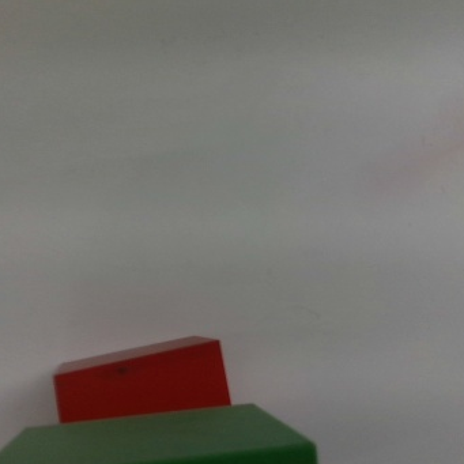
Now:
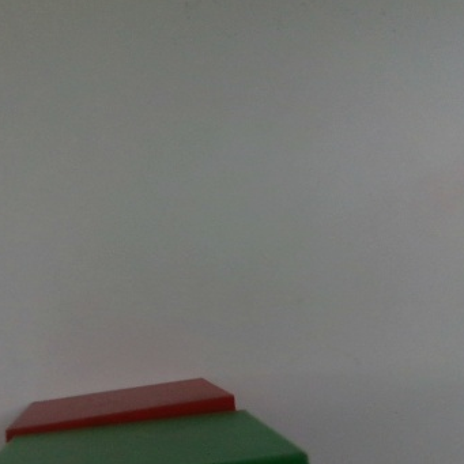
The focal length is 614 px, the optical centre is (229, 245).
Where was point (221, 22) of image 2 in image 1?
[207, 48]
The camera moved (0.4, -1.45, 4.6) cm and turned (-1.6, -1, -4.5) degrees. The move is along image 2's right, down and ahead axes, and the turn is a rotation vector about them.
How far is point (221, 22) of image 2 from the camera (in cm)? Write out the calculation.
Same point in image 1: (207, 48)
Lens distortion: small
Corrected for the turn = (207, 48) rotated by (1.6, 1, 4.5) degrees = (234, 28)
Disparity in x = 234 − 221 = 13 px
Pixels from centre = 234 − 229 = 5 px
Depth = (focal length × move right − pixels from centre × move ahead) ÷ disparity = (614 × 0.4 − 5 × 4.6) ÷ 13 = (245.6 − 23) ÷ 13 = 222.6 ÷ 13 = 17.1 cm
